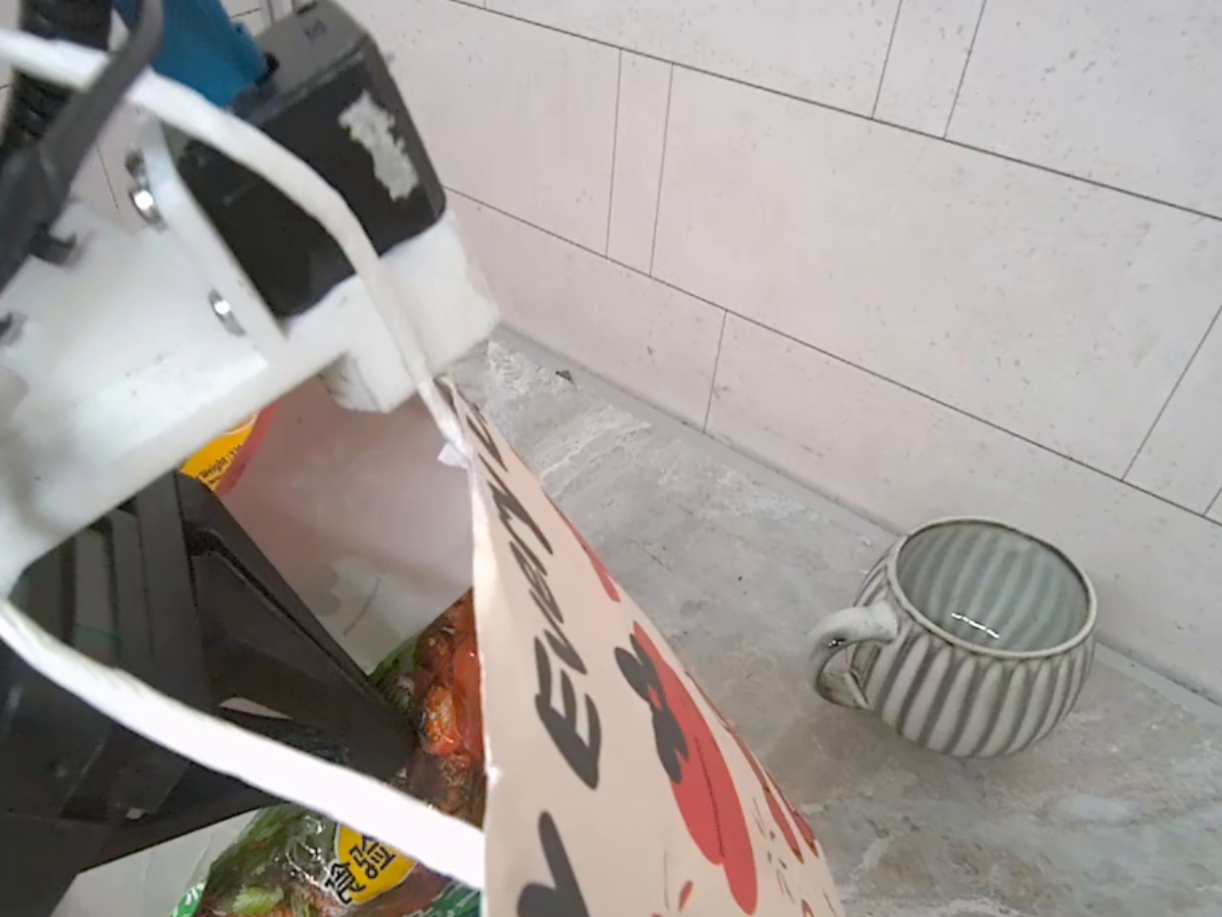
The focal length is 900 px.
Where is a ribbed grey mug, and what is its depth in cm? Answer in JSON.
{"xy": [957, 647], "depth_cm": 38.4}
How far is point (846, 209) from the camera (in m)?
0.483
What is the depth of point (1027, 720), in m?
0.399
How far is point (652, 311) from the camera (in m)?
0.614
